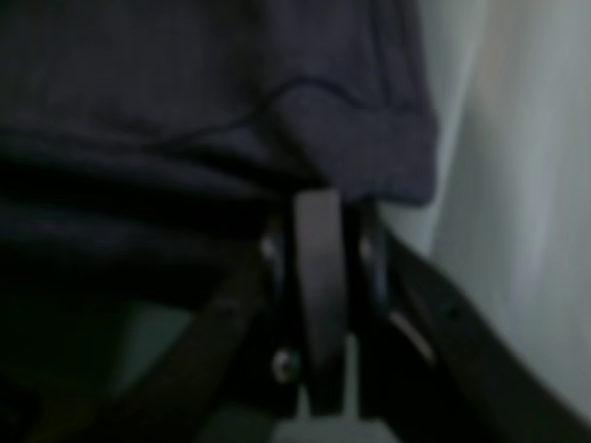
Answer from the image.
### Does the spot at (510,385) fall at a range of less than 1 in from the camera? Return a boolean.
false

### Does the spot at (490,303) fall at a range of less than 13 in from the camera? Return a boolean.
true

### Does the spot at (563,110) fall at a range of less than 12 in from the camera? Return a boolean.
true

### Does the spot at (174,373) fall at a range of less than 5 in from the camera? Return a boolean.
true

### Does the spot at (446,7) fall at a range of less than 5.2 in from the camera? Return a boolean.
false

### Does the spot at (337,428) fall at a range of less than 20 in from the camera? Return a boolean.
true

